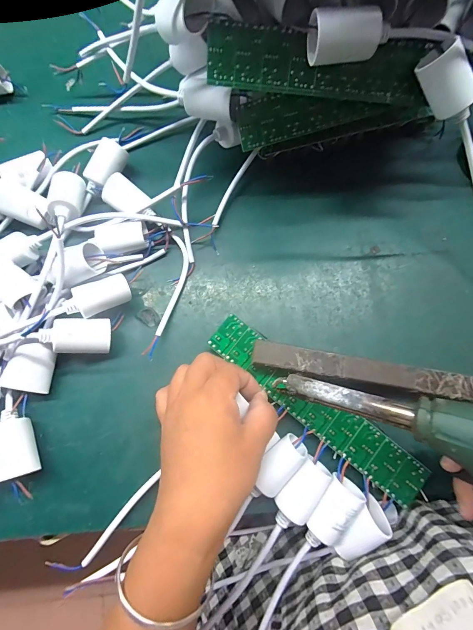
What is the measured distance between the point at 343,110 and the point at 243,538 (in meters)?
0.427

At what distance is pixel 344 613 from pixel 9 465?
9.88 inches

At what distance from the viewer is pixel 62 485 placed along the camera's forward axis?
25.4cm

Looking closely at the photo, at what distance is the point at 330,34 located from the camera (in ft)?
0.662

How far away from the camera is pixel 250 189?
325 millimetres

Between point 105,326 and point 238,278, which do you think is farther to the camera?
point 238,278

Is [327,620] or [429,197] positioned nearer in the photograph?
[327,620]

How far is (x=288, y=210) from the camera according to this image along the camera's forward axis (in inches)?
12.92

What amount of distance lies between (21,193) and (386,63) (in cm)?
32.5

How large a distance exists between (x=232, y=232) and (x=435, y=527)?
0.291 meters

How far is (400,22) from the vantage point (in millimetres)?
227

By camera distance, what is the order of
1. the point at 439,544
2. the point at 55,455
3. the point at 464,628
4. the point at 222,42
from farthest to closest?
the point at 55,455
the point at 222,42
the point at 439,544
the point at 464,628

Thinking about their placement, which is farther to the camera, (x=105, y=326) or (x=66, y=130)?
(x=66, y=130)

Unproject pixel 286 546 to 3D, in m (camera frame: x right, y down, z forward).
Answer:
(0.047, 0.217, 0.288)

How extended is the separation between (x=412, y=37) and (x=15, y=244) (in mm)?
352

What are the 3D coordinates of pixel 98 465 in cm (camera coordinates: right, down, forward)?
(-11.5, 12.5, 25.7)

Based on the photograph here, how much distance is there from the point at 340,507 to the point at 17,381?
10.58 inches

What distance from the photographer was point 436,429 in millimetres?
175

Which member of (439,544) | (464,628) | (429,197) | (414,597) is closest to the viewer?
(464,628)

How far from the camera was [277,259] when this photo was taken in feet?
1.016

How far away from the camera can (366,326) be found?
292mm

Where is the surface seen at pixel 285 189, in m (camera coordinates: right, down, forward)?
(0.052, -0.135, 0.332)

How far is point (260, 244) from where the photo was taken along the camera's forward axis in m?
0.317
